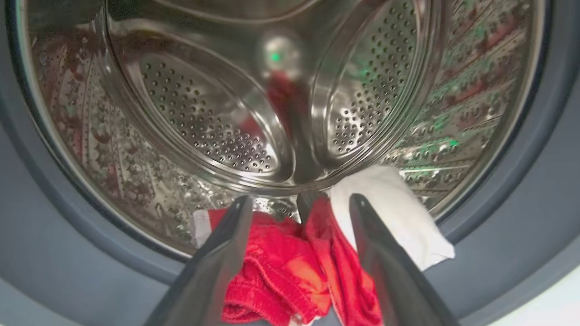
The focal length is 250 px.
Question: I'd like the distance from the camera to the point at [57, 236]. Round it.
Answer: 0.14m

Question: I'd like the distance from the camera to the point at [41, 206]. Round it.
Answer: 0.13m

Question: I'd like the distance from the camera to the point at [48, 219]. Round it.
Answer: 0.13m

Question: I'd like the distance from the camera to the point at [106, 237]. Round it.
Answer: 0.17m

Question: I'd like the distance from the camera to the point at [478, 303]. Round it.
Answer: 0.16m

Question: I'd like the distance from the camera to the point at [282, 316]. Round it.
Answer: 0.18m

